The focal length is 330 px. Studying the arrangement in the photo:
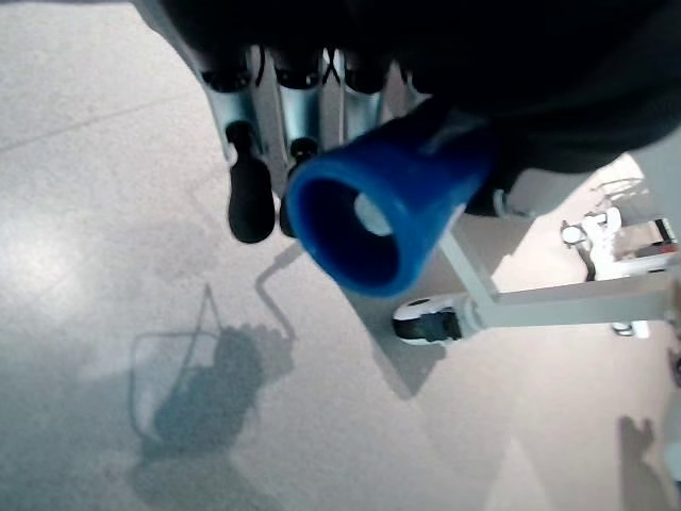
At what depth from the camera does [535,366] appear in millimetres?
758

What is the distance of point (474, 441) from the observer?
626 mm

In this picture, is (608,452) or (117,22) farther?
(608,452)

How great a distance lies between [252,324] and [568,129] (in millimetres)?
467

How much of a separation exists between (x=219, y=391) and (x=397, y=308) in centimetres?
31.1

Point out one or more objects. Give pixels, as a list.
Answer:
- blue crank handle (383, 218)

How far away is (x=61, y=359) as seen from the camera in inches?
14.68

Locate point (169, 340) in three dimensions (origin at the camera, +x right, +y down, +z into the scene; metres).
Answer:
(-0.228, 0.086, 0.428)

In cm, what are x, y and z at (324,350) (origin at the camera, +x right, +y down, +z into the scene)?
(-3.7, 12.3, 52.5)

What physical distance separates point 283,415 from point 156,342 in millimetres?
196

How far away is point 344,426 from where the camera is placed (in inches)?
20.18

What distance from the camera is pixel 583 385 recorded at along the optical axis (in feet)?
2.73

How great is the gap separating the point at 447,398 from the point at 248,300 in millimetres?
405

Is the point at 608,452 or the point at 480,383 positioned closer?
the point at 480,383

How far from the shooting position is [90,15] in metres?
0.47

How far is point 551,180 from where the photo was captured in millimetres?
80

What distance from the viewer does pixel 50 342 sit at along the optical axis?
1.220 ft

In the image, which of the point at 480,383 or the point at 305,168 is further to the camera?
the point at 480,383
